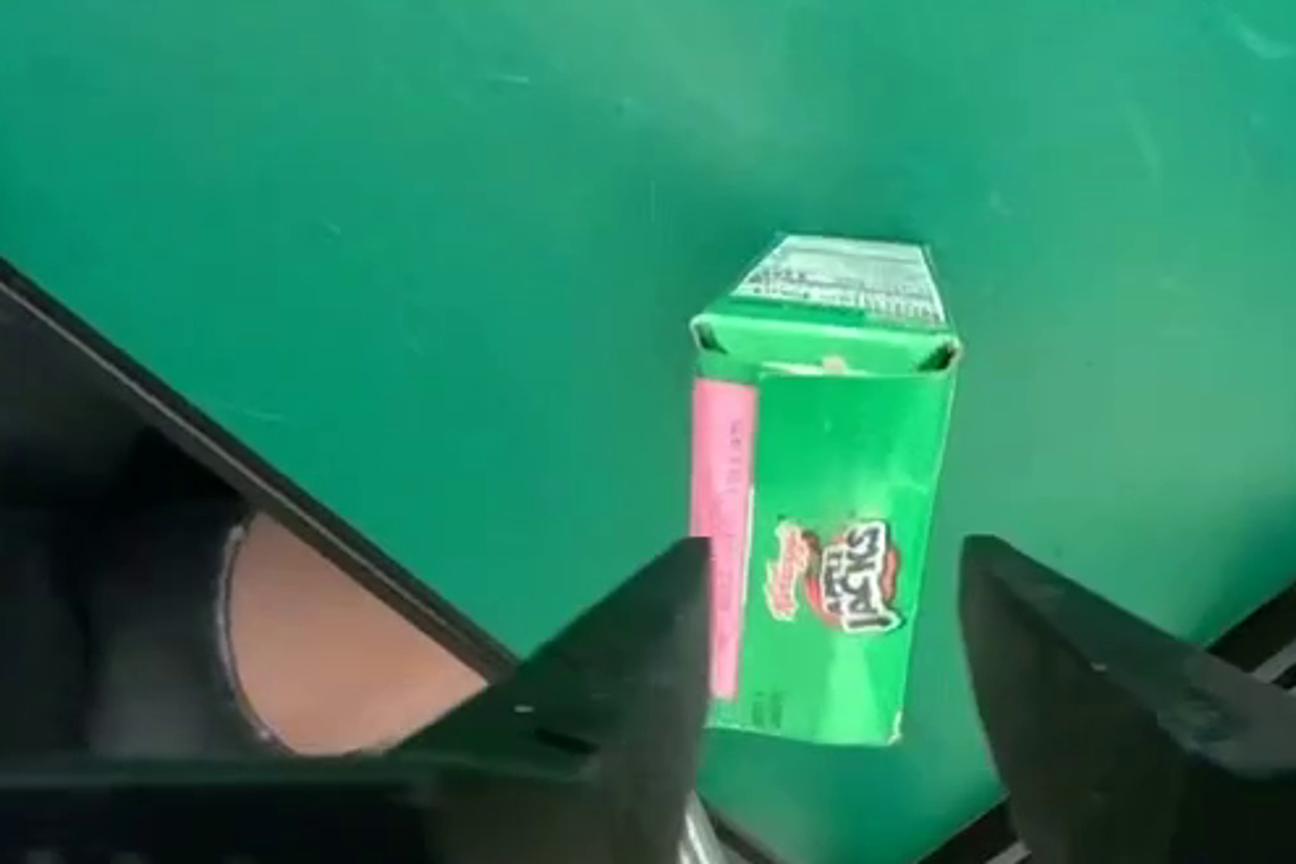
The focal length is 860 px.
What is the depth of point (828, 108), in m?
0.232
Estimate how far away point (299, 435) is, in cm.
29.8
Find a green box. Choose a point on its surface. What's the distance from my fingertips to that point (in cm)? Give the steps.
Where the fingertips would meet: pixel (858, 589), depth ≈ 10.9 cm
Green box: pixel (823, 506), depth ≈ 12.8 cm
Ahead = object depth − fingertip depth = 12.8 − 10.9 = 1.9 cm
Right of the fingertips ≈ -0.3 cm
Down from the fingertips ≈ -0.9 cm
Straight-line distance = √(ahead² + right² + down²) = √(1.9² + (-0.3)² + (-0.9)²) = 2.1 cm
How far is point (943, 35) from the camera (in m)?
0.221
